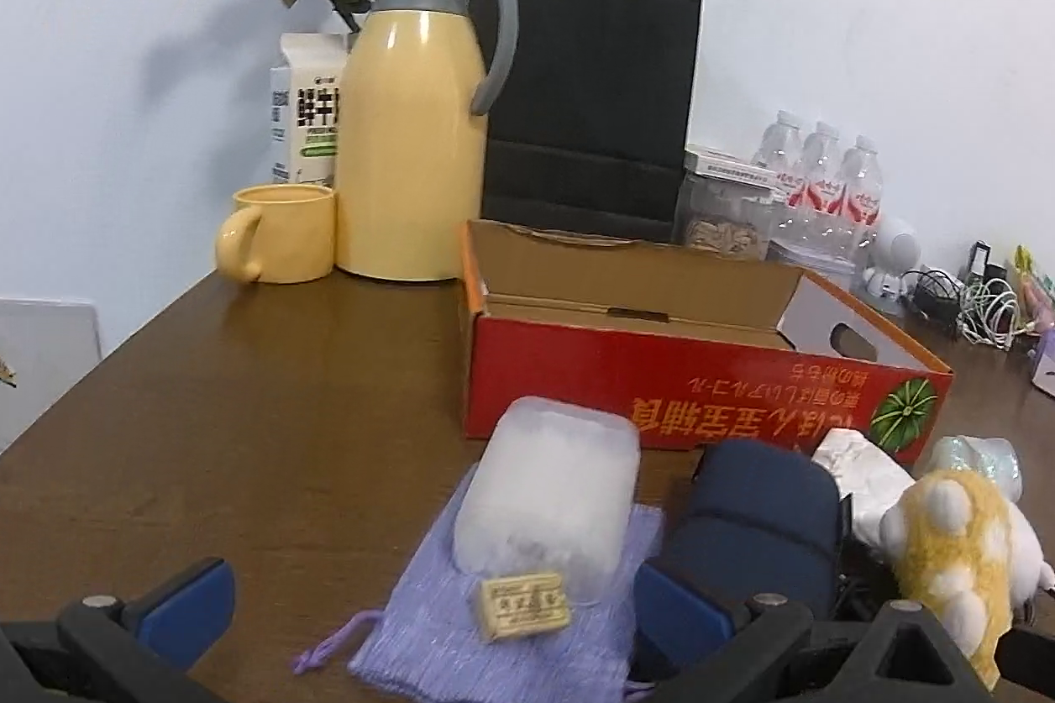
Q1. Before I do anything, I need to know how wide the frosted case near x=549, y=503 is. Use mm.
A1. About 64 mm.

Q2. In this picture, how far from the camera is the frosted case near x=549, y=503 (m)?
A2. About 0.227 m.

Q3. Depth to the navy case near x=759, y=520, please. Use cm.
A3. About 21.9 cm.

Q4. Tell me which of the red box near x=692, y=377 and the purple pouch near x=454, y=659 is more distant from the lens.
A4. The red box.

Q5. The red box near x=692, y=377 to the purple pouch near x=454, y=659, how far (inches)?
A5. About 7.9 in.

